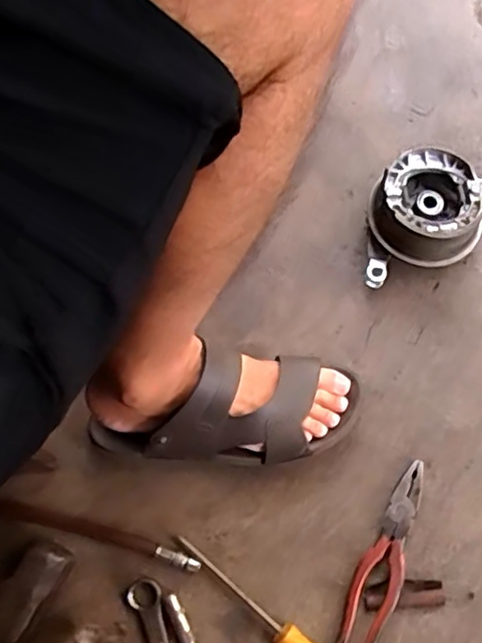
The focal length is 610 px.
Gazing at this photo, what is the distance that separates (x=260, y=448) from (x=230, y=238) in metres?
0.260

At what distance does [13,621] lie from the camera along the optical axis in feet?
1.820

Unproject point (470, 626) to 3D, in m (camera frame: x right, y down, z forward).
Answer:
(0.219, 0.295, 0.523)

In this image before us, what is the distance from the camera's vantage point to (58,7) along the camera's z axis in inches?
11.17

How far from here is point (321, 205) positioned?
0.702 metres

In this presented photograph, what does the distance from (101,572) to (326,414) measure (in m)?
0.271

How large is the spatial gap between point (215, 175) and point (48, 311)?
11.5cm

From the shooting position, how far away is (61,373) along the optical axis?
0.399 m

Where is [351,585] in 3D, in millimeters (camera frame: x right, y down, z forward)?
(108, 259, 557)

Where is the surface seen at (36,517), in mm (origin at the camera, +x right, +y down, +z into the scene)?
(-198, 200, 633)

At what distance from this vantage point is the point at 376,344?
2.079ft

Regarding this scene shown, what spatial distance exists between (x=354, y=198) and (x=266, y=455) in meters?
0.323

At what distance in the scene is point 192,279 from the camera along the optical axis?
398 millimetres

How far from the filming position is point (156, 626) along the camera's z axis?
574 millimetres

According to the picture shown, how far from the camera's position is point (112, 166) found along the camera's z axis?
0.307 m

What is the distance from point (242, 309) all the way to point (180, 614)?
0.319 metres

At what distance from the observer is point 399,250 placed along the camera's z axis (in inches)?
24.74
